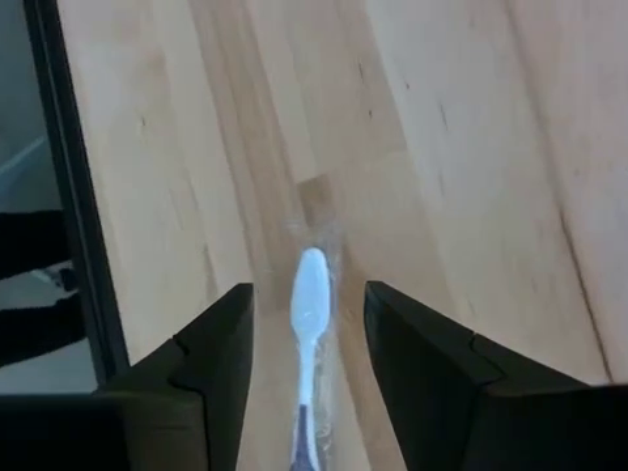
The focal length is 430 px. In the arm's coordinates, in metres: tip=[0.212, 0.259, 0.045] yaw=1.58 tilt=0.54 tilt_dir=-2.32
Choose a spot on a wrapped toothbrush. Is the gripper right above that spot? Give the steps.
Wrapped toothbrush: pixel (309, 295)
Where the gripper would land: (362, 283)
Gap right in the image ≈ -0.018 m
Gap up in the image ≈ -0.004 m
Image right, in the arm's axes = (cos(yaw), sin(yaw)) = (cos(1.58), sin(1.58)) = (-0.009, 1.000)
Image up, in the arm's axes = (-sin(yaw), cos(yaw)) = (-1.000, -0.009)
Move = gap right × image right + gap up × image up = -0.018 × (-0.009, 1.000) + (-0.004) × (-1.000, -0.009) = (0.004, -0.018) m
Target = tip + move = (0.212, 0.259) + (0.004, -0.018) = (0.216, 0.241) m
Distance to move = √(0.004² + (-0.018)²) = 0.018 m
Lined up (within 0.02 m)? 0.018 < 0.02, so yes
